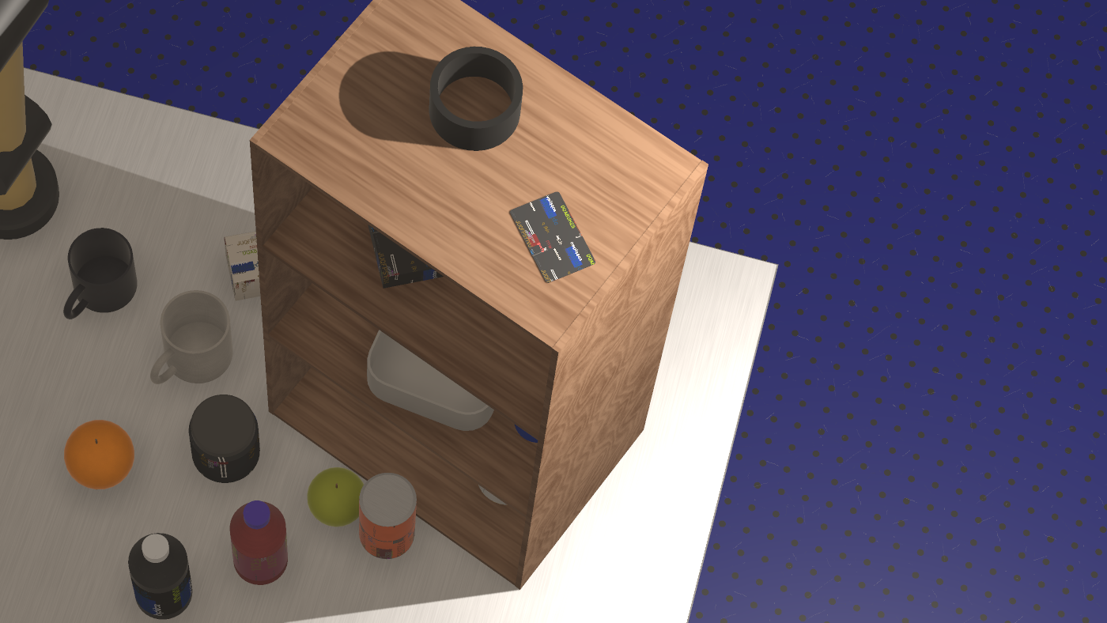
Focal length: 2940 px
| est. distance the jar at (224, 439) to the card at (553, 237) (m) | 0.71 |
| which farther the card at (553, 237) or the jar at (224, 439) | jar |
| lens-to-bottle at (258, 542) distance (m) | 3.34 |
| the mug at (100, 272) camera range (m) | 3.60 |
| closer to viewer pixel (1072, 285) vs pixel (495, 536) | pixel (495, 536) |
